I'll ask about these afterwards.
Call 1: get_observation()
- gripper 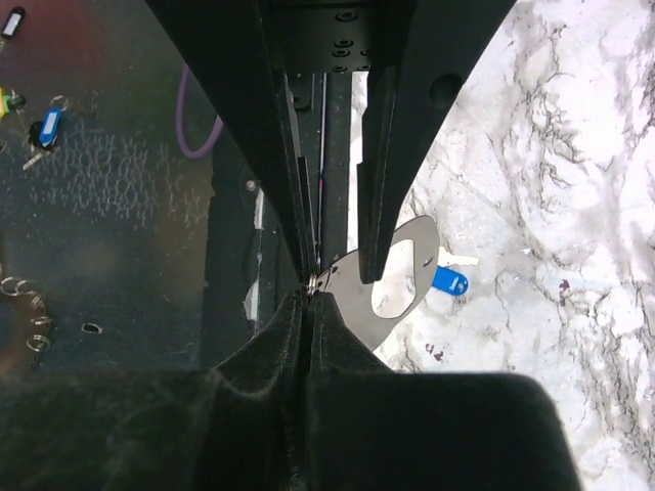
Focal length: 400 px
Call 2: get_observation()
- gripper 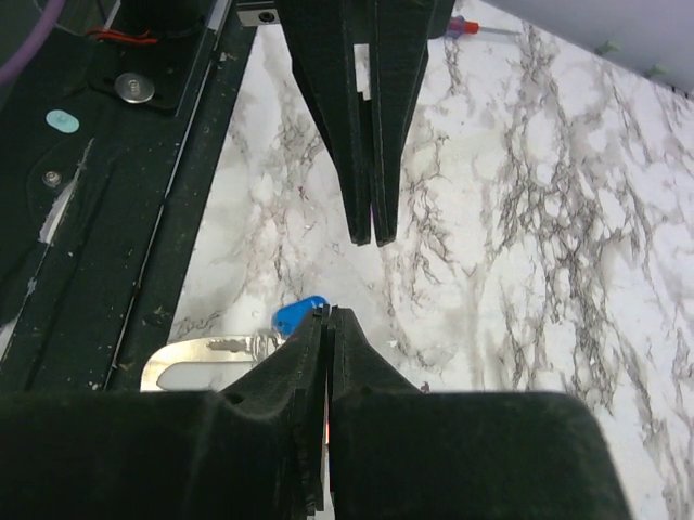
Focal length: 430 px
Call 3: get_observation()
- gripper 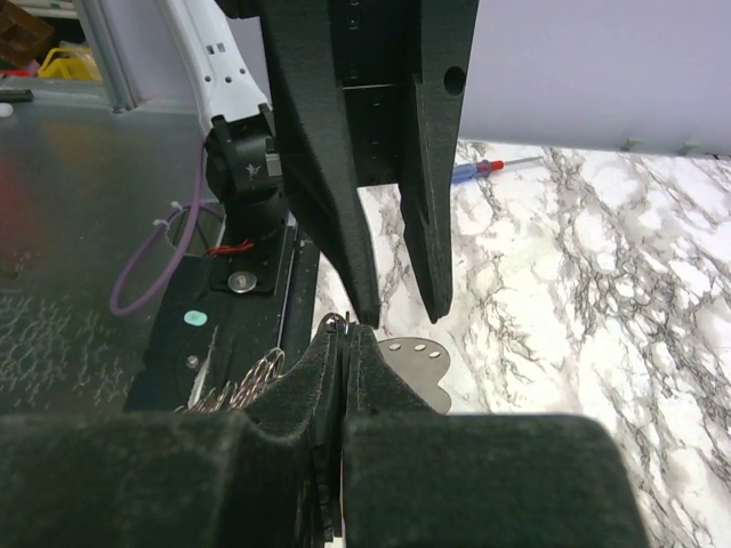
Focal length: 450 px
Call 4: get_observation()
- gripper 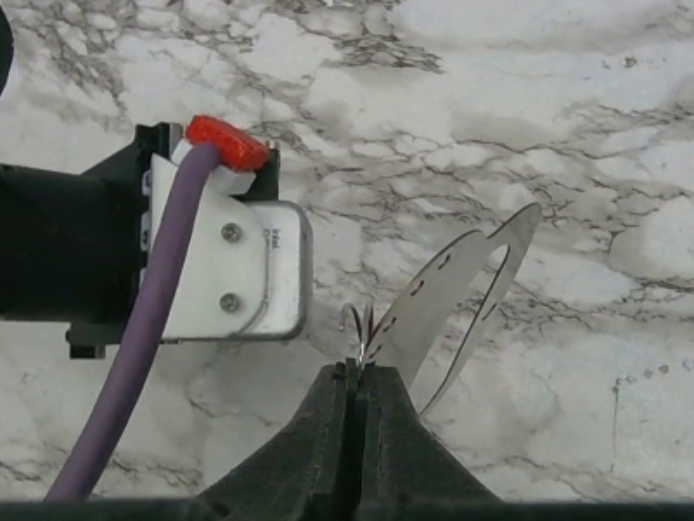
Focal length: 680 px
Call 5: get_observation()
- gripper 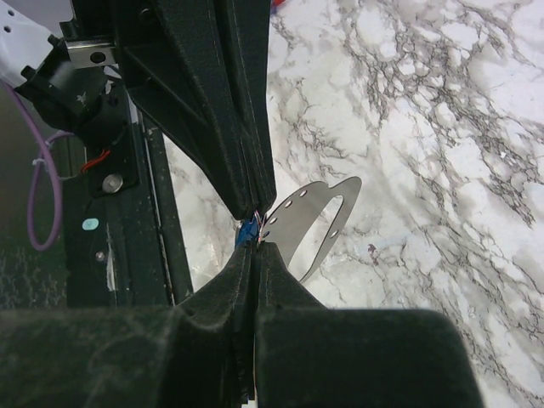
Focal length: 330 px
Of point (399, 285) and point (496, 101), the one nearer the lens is point (399, 285).
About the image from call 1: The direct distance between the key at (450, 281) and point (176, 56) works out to 415 mm.
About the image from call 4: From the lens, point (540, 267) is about 340 mm away.
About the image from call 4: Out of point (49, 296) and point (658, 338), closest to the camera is point (49, 296).
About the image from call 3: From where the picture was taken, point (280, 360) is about 434 mm away.
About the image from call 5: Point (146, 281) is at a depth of 399 mm.
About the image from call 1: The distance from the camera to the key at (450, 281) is 392 mm.
